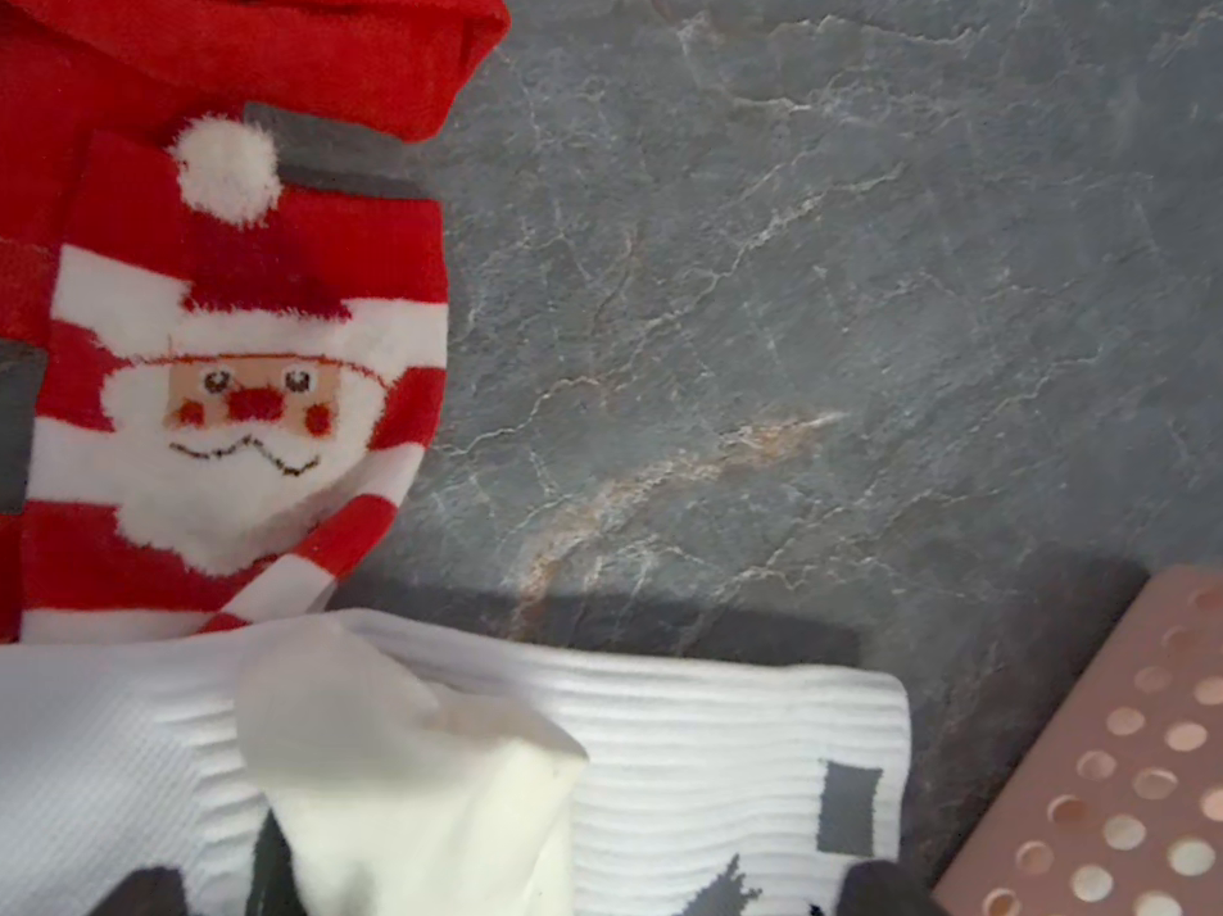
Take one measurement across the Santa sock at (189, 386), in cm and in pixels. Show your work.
Real size ≈ 7.6 cm
Edges: (49, 370), (438, 417)
Size in the image = √((438 - 49)² + (417 - 370)²) = 392 px
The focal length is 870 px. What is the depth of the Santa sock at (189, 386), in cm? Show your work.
Distance from the camera = focal length × real size / size in the image = 870 × 7.6 / 392 = 16.9 cm
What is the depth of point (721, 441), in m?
0.22
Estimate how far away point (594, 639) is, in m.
0.21
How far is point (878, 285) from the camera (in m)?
0.24
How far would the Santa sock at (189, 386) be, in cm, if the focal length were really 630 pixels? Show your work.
Distance from the camera = focal length × real size / size in the image = 630 × 7.6 / 392 = 12.2 cm
